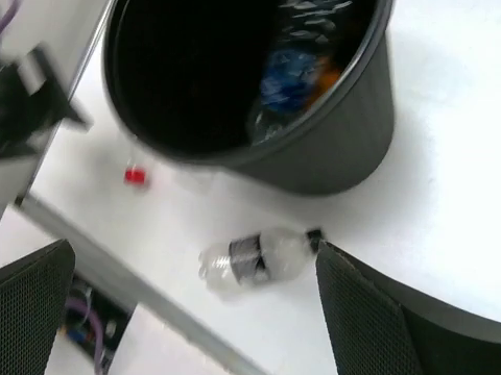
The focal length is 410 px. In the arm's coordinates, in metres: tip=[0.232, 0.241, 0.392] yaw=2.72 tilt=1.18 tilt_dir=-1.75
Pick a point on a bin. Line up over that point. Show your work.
Bin: at (337, 155)
Where the gripper would land: (373, 283)
Error right in the picture ≈ 0.003 m
Error up in the picture ≈ 0.106 m
Picture right, in the arm's axes = (cos(yaw), sin(yaw)) = (cos(2.72), sin(2.72)) = (-0.912, 0.409)
Picture up, in the arm's axes = (-sin(yaw), cos(yaw)) = (-0.409, -0.912)
Move = error right × picture right + error up × picture up = 0.003 × (-0.912, 0.409) + 0.106 × (-0.409, -0.912) = (-0.046, -0.095) m
Target = tip + move = (0.232, 0.241) + (-0.046, -0.095) = (0.186, 0.146) m
Length of the move = √((-0.046)² + (-0.095)²) = 0.106 m
Lined up before moving (within 0.02 m)? 0.106 ≥ 0.02, so no
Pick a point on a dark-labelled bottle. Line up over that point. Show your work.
Dark-labelled bottle: at (259, 258)
Where the gripper would land: (373, 283)
Error right in the picture ≈ -0.116 m
Error up in the picture ≈ 0.028 m
Picture right, in the arm's axes = (cos(yaw), sin(yaw)) = (cos(2.72), sin(2.72)) = (-0.912, 0.409)
Picture up, in the arm's axes = (-sin(yaw), cos(yaw)) = (-0.409, -0.912)
Move = error right × picture right + error up × picture up = -0.116 × (-0.912, 0.409) + 0.028 × (-0.409, -0.912) = (0.094, -0.073) m
Target = tip + move = (0.232, 0.241) + (0.094, -0.073) = (0.326, 0.168) m
Length of the move = √(0.094² + (-0.073)²) = 0.119 m
Lined up before moving (within 0.02 m)? 0.119 ≥ 0.02, so no
